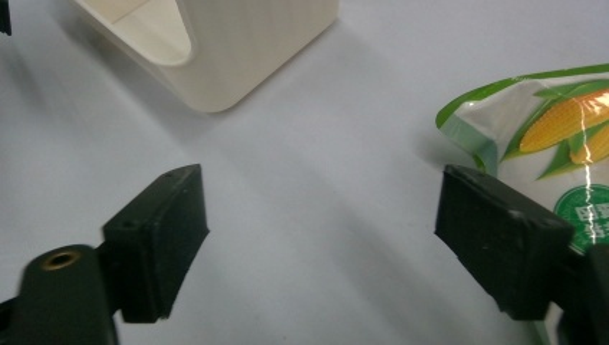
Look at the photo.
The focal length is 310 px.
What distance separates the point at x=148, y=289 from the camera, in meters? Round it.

Maybe 0.07 m.

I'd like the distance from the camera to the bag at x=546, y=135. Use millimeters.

It's about 125 mm away.

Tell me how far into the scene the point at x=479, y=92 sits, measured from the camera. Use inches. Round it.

Maybe 6 in.

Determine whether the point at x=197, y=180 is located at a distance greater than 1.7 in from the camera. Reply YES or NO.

YES

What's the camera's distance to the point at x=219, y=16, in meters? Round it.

About 0.15 m from the camera.

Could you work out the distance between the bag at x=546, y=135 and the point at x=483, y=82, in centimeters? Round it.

roughly 7 cm

